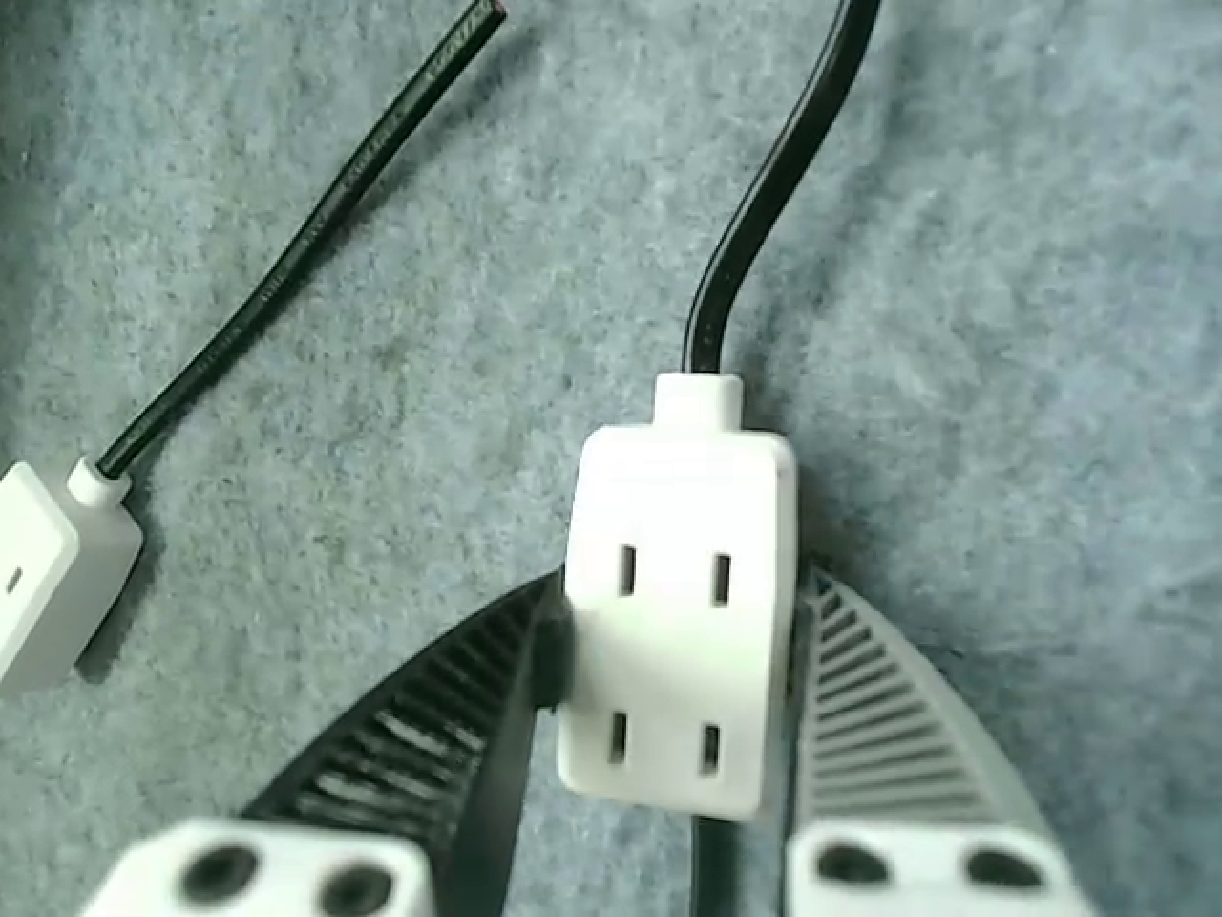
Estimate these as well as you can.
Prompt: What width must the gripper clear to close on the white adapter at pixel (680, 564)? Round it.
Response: 3cm

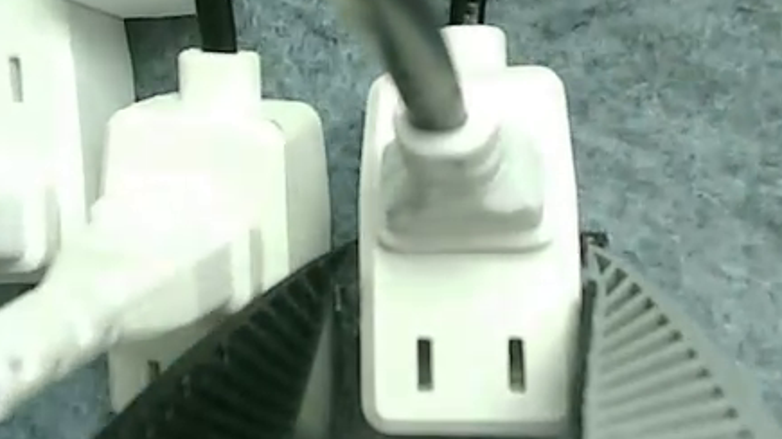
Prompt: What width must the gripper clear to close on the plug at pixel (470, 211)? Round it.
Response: 3cm

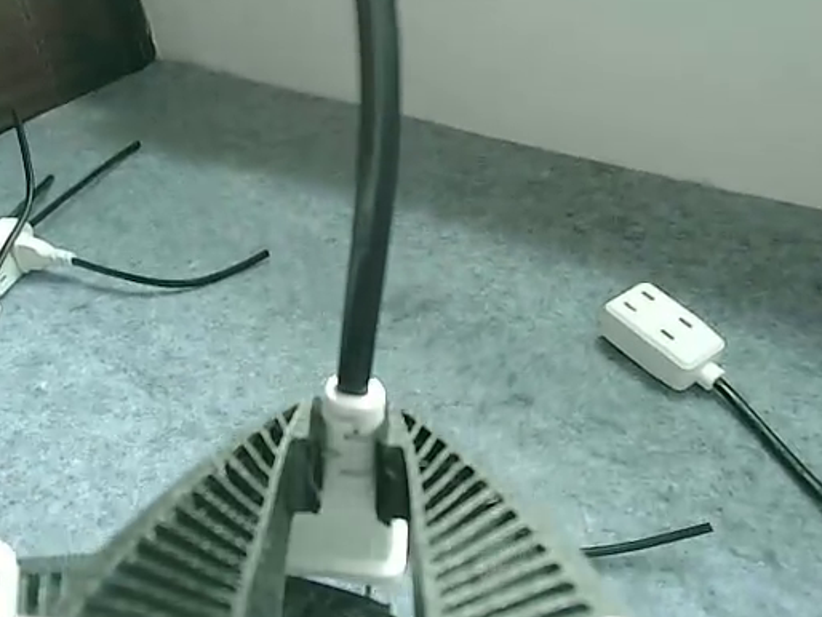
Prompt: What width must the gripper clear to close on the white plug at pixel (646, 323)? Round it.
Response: 3cm

